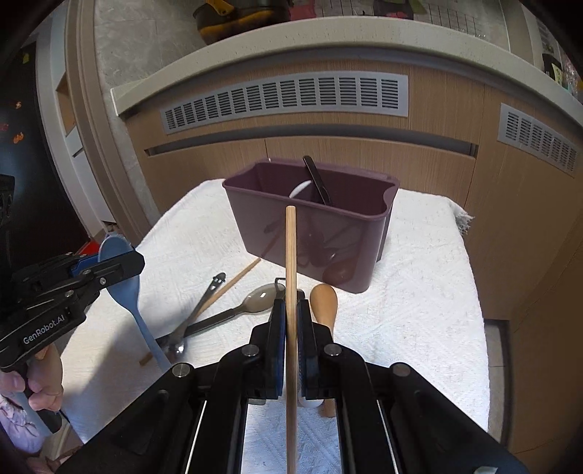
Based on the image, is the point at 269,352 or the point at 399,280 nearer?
the point at 269,352

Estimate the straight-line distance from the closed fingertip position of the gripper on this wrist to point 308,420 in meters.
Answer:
0.108

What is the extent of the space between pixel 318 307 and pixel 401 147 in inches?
12.91

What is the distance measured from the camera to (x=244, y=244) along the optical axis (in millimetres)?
302

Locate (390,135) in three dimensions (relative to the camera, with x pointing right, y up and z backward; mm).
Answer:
(186, 209, -350)

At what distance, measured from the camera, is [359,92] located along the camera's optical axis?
1.019 feet

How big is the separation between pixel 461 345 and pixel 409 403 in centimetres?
19.5

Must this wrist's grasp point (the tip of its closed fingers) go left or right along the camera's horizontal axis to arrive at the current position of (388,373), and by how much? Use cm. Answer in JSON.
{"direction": "right", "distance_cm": 3.2}

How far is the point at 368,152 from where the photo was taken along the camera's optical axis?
0.382 m

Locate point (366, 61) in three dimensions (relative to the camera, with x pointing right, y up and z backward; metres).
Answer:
(0.130, 0.316, -0.265)

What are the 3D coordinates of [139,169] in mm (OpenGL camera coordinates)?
(-521, 270, -618)

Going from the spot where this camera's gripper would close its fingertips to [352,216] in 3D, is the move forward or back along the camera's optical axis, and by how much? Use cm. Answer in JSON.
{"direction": "forward", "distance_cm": 4.5}

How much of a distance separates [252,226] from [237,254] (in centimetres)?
6.5

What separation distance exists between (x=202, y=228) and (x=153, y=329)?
0.195 m

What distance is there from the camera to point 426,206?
13.69 inches

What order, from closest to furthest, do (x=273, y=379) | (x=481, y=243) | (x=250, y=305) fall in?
(x=273, y=379), (x=250, y=305), (x=481, y=243)

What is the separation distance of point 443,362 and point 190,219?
0.444 m

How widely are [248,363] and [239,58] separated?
0.472m

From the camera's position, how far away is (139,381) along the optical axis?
172 millimetres

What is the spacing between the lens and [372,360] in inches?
7.02

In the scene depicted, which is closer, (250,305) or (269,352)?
(269,352)

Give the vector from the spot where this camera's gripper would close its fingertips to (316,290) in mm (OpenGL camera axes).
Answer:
(28, -10, -113)

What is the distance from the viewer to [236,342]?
0.690 feet

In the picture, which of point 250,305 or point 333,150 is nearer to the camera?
point 250,305

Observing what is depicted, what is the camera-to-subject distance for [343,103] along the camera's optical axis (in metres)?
0.336

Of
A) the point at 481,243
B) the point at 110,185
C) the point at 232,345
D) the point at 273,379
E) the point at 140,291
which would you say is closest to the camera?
the point at 273,379

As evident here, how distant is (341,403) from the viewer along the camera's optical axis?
5.1 centimetres
